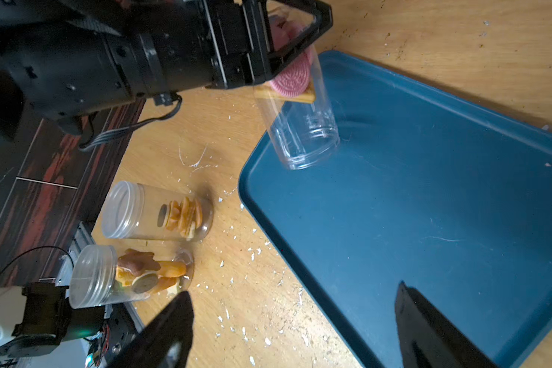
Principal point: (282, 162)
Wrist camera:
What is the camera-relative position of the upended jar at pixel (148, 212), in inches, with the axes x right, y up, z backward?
(-6.9, -2.4, -12.1)

